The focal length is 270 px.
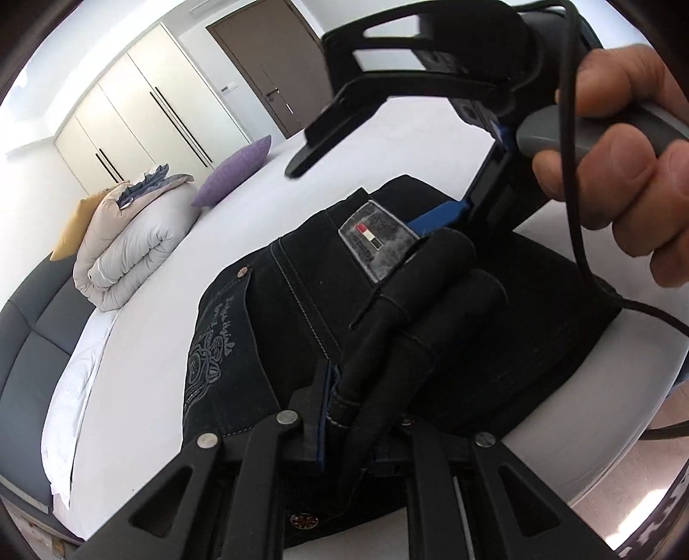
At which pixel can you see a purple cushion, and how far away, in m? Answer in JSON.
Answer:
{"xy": [234, 172], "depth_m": 0.905}

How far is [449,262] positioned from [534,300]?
0.08 m

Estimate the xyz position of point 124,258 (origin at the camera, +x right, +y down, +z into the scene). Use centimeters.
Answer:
(-87.5, -15.4, 76.7)

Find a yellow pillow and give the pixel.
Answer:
(71, 228)

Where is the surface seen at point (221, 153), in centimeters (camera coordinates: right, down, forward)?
(-106.9, -125.3, 186.9)

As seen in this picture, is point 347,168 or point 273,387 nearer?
point 273,387

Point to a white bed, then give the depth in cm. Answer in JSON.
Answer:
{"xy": [150, 345], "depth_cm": 36.4}

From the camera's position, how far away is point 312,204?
0.35 m

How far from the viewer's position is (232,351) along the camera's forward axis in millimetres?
159

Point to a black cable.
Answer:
(572,172)

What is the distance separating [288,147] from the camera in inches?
39.45

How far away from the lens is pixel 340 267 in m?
0.18

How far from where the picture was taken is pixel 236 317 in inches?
6.98

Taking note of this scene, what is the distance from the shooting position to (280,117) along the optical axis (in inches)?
88.88

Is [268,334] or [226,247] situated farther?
[226,247]

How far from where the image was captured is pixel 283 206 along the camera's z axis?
41.7 centimetres

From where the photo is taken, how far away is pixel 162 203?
2.740 ft

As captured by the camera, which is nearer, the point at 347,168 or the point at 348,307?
the point at 348,307

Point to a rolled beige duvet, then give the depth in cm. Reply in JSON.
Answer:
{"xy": [129, 246], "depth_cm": 75.0}

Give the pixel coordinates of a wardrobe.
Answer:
(138, 116)

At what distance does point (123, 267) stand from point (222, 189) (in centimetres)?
53.4

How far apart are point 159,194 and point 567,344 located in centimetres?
129.1

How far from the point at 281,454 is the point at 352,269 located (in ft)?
0.41
